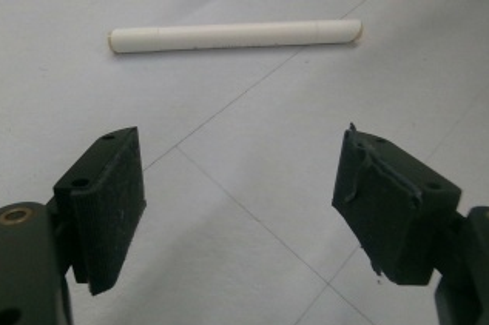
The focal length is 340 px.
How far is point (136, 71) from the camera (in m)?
0.185
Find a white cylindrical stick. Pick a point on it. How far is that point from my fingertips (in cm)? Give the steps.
Where the fingertips would meet: pixel (232, 170), depth ≈ 10.8 cm
White cylindrical stick: pixel (130, 40), depth ≈ 18.4 cm
Ahead = object depth − fingertip depth = 18.4 − 10.8 = 7.6 cm
Right of the fingertips ≈ -5.3 cm
Down from the fingertips ≈ -7.5 cm
Straight-line distance = √(ahead² + right² + down²) = √(7.6² + (-5.3)² + (-7.5)²) = 11.9 cm
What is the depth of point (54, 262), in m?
0.066
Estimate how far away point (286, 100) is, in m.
0.178
